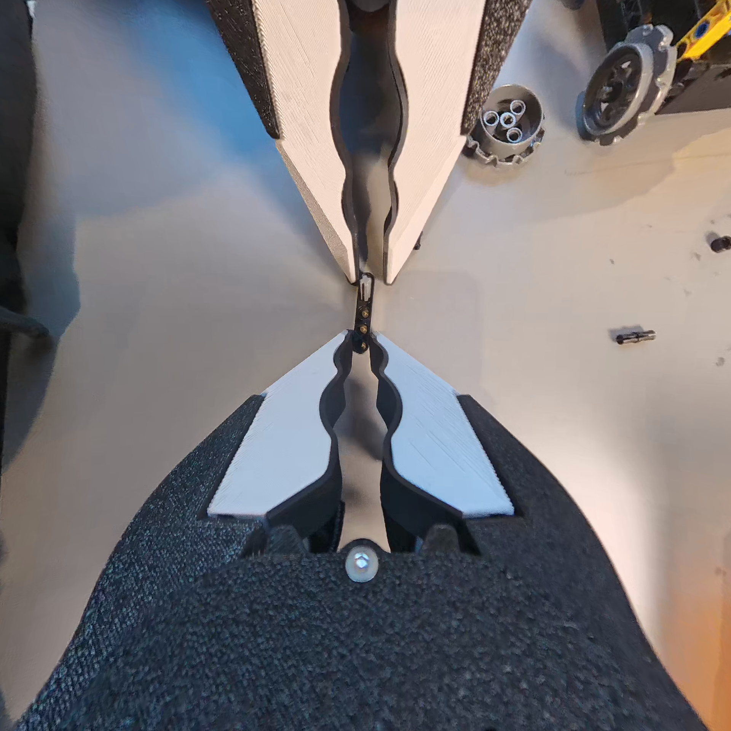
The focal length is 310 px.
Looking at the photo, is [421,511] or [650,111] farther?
[650,111]

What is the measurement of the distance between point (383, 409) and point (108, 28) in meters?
0.247

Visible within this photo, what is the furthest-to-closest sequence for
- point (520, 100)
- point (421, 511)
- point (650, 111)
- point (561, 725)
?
point (520, 100) → point (650, 111) → point (421, 511) → point (561, 725)

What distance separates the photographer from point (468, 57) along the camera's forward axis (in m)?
0.090

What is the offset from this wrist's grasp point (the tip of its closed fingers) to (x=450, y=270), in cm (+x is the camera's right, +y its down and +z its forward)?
(4.4, -3.4, 0.4)

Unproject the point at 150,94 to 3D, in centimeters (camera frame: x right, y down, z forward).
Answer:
(-11.3, -14.2, 16.1)

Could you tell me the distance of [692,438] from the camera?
0.501 ft

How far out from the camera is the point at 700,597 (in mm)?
149

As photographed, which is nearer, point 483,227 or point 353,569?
point 353,569

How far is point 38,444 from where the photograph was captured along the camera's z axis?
154 mm

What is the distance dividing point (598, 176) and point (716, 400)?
0.419ft

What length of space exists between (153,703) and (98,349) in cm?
16.9

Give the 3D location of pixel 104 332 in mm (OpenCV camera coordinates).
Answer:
(-133, -17, 156)

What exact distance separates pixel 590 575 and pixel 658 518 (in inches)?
5.82

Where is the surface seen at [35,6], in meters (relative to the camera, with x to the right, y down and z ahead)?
(-0.175, -0.191, 0.163)

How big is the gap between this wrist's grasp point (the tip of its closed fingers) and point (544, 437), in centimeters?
10.3

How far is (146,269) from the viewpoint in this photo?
15.8 centimetres

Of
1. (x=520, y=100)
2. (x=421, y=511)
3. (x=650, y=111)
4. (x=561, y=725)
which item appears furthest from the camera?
(x=520, y=100)

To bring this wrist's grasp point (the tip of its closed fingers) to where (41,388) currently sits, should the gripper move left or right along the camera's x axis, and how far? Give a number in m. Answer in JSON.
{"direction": "left", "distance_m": 0.164}

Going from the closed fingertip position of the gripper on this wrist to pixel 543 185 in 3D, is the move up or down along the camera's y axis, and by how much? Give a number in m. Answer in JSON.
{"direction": "up", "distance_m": 0.078}

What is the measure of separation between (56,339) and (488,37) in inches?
8.65

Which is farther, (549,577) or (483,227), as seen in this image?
(483,227)

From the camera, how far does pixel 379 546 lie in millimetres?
148

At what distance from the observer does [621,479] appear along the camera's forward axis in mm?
152

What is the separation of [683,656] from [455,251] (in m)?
0.227

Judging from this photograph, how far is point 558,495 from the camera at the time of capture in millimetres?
67

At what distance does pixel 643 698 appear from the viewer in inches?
1.58
